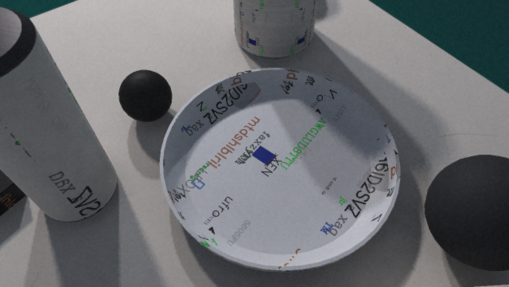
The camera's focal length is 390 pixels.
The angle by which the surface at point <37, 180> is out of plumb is 0 deg.
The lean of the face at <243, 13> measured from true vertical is 0 deg.
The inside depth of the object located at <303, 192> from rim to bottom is 0.7 inches.
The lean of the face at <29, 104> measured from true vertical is 0 deg.
